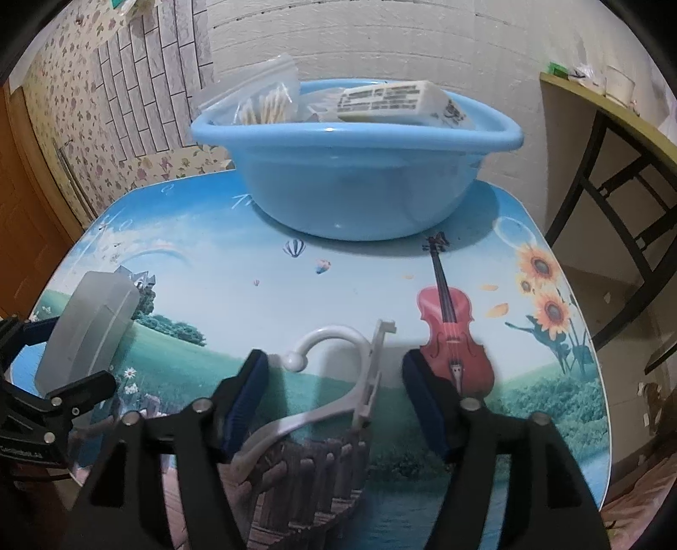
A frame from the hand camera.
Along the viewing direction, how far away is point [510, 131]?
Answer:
4.2 in
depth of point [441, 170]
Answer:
4.7 in
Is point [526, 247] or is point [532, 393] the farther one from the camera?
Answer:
Point [526, 247]
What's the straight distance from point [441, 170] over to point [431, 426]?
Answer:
4.7 in
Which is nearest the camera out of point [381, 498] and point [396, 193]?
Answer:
Point [381, 498]
